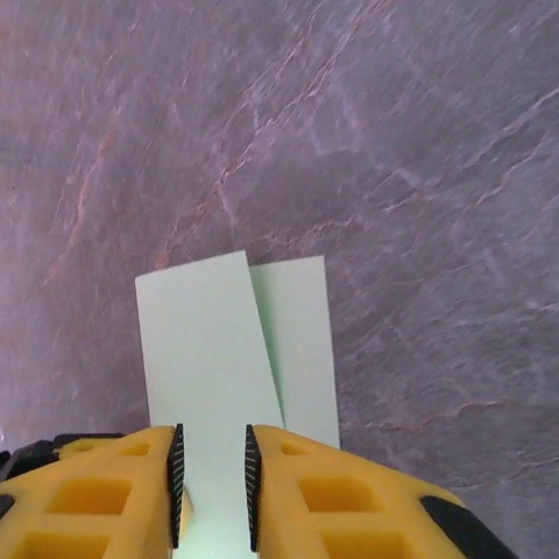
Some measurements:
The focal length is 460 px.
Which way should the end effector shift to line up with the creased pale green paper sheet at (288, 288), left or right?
right
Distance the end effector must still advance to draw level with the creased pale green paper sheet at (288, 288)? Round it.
about 9 cm
